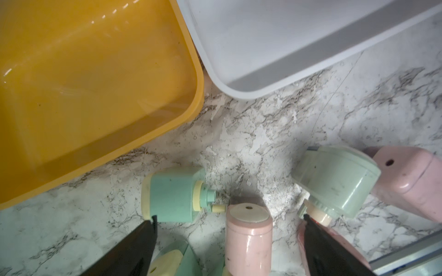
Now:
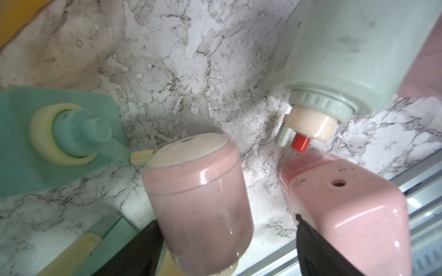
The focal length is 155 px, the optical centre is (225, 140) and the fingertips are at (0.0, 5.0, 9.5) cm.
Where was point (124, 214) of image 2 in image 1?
[189, 241]
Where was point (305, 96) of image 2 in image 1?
[316, 202]
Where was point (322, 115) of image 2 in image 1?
[324, 213]
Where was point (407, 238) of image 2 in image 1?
out of view
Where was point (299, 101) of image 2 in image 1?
[313, 203]
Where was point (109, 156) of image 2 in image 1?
[207, 207]
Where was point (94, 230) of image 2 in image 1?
[178, 248]
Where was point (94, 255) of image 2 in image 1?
[181, 265]
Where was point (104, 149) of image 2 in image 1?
[209, 204]
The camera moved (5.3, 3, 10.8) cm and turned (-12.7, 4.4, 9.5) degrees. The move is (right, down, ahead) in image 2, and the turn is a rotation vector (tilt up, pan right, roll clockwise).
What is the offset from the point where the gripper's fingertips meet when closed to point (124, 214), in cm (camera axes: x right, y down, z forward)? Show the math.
Same point in image 1: (189, 241)
Lens distortion: small
Without the rotation = (189, 241) rotated by (12.7, -4.4, -9.5) degrees = (194, 204)
Disparity in x = 194 - 124 = 70 px
Pixels from centre = 194 - 225 = -31 px
Depth = (focal length * move right - pixels from centre * move ahead) / disparity = (155 * 5.3 - (-31) * 10.8) / 70 = (821.5 - (-334.8)) / 70 = 1156.3 / 70 = 16.5 cm
Right of the camera ~ -10.8 cm
Down from the camera ~ 7.5 cm
Offset = (right, down, depth) - fingertips = (-10.8, 7.5, 16.5) - (0.0, 5.0, 9.5) = (-10.8, 2.5, 7.0) cm
If I closed now, would that point be between the fingertips? no
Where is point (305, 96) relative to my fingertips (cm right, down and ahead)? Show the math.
Same point in image 1: (316, 202)
Lens distortion: small, but non-square pixels can throw off triangulation
Estimated depth ~ 7.8 cm
Right of the camera = (x - centre x) * depth / focal length = (305 - 225) * 7.8 / 155 = 4.0 cm
Down from the camera = (y - centre y) * depth / focal length = (96 - 140) * 7.8 / 155 = -2.2 cm
Offset = (right, down, depth) - fingertips = (4.0, -2.2, 7.8) - (0.0, 5.0, 9.5) = (4.0, -7.2, -1.7) cm
If I closed now, would that point be between the fingertips? no
